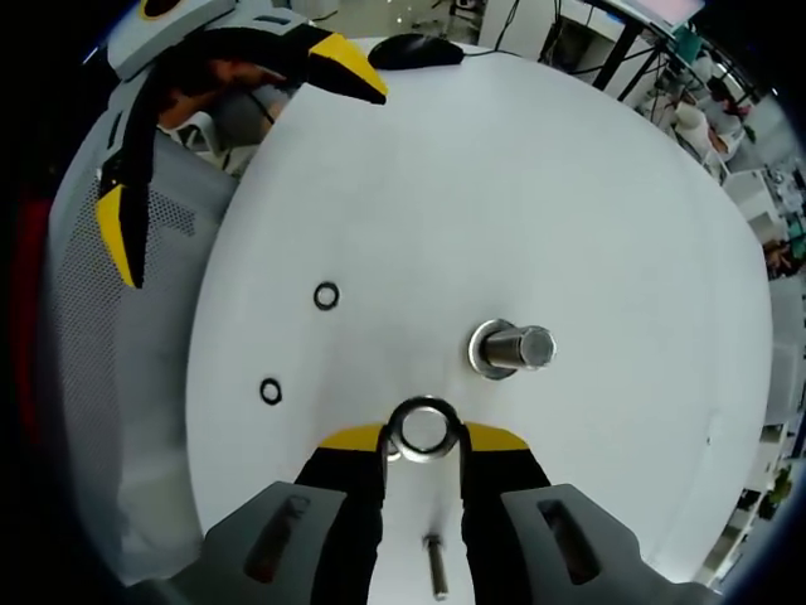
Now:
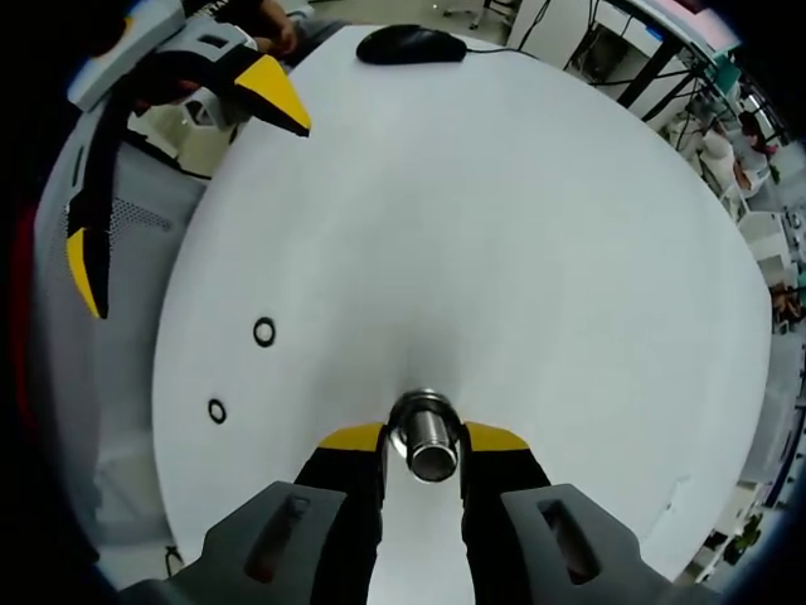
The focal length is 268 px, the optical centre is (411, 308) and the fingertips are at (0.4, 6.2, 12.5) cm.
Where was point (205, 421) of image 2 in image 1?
[257, 405]
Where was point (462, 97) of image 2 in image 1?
[466, 96]
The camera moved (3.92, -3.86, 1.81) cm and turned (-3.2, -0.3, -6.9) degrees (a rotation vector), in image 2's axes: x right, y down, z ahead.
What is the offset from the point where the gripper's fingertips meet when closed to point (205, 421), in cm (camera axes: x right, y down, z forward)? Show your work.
Match in image 1: (257, 405)
Lens distortion: too large to triangulate
Estimated depth ≈ 14.5 cm
Right of the camera ≈ -15.7 cm
Down from the camera ≈ 8.6 cm
Offset = (right, down, depth) - fingertips = (-15.7, 8.6, 14.5) - (0.4, 6.2, 12.5) = (-16.1, 2.4, 2.0) cm
Between the fingers? no
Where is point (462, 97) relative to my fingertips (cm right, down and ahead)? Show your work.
Match in image 1: (466, 96)
Lens distortion: too large to triangulate
Estimated depth ≈ 17.4 cm
Right of the camera ≈ 4.4 cm
Down from the camera ≈ -18.1 cm
Offset = (right, down, depth) - fingertips = (4.4, -18.1, 17.4) - (0.4, 6.2, 12.5) = (4.0, -24.3, 4.9) cm
Between the fingers? no
